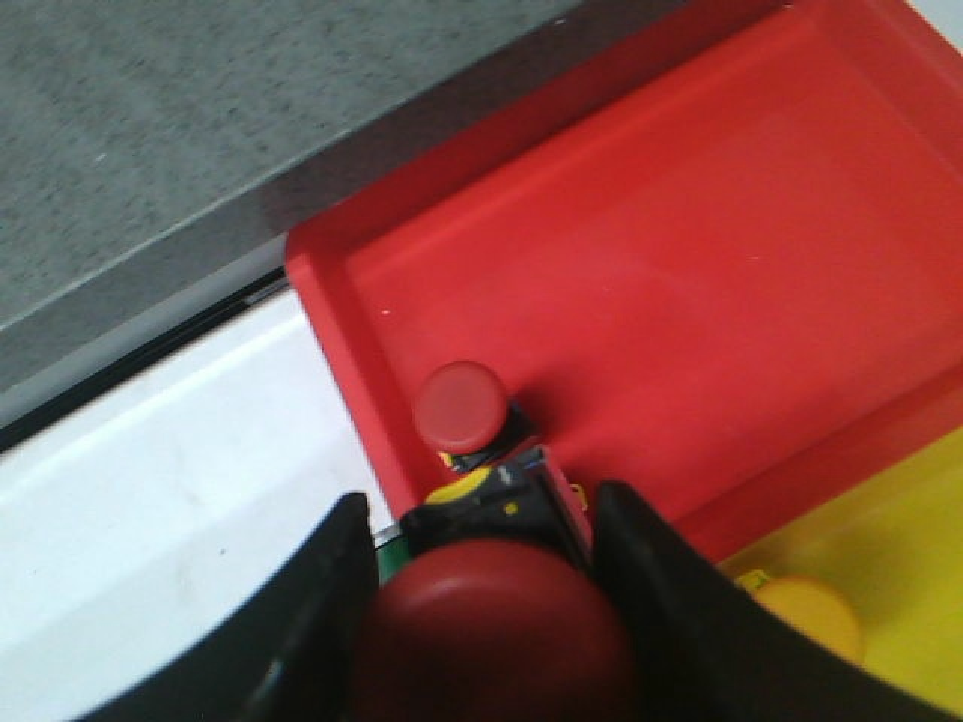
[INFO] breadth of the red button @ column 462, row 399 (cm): 4
